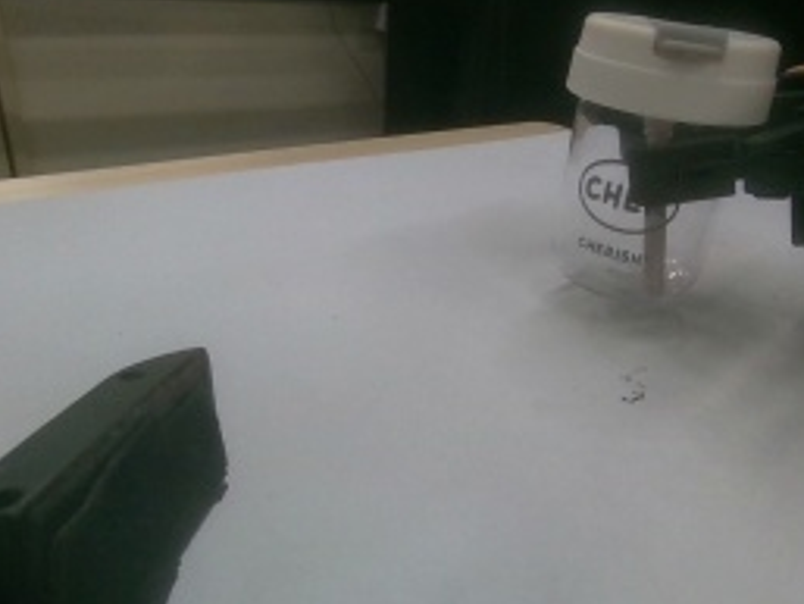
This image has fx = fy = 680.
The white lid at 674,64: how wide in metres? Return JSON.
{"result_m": 0.032}
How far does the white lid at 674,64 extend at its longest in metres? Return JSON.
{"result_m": 0.076}
